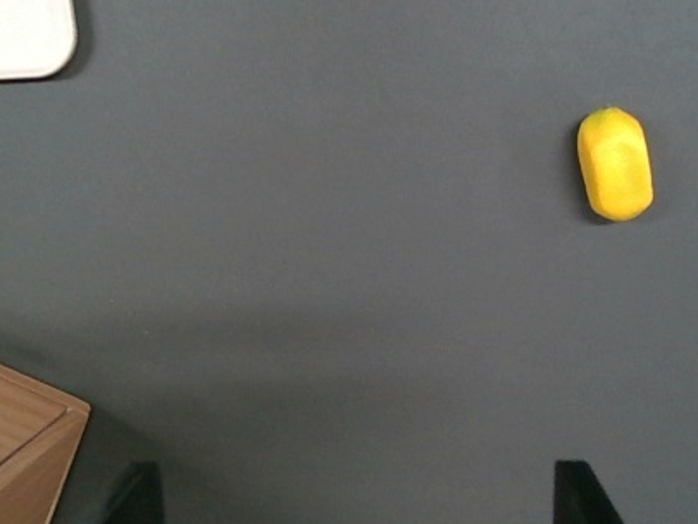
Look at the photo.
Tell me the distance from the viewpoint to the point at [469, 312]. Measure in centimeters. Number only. 53.3
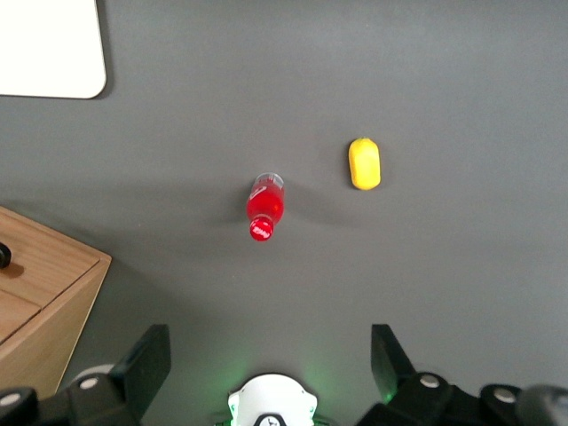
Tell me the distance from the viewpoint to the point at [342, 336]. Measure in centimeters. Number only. 68.4
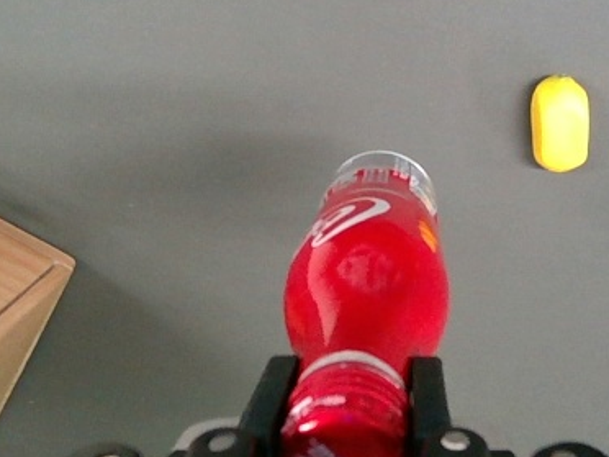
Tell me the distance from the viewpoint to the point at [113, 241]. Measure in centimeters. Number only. 63.8
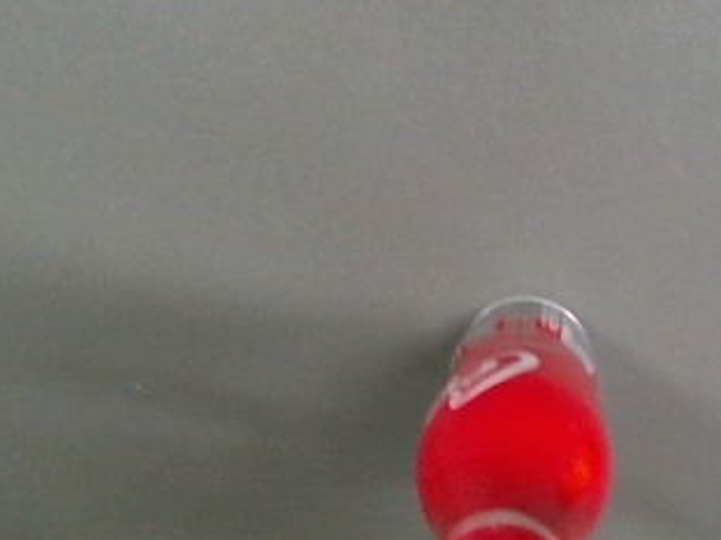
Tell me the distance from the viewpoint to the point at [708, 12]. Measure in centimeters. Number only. 30.1
